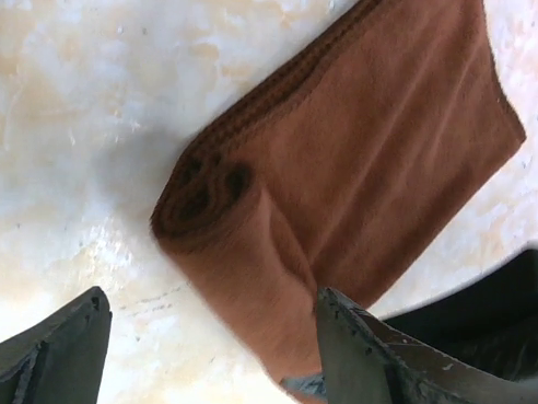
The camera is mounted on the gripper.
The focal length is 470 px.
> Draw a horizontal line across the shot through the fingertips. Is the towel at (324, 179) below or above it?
Above.
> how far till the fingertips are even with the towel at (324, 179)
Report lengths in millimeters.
94 millimeters.
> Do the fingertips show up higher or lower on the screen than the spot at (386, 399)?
Higher.
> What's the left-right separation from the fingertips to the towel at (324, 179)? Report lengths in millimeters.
56 millimeters right.
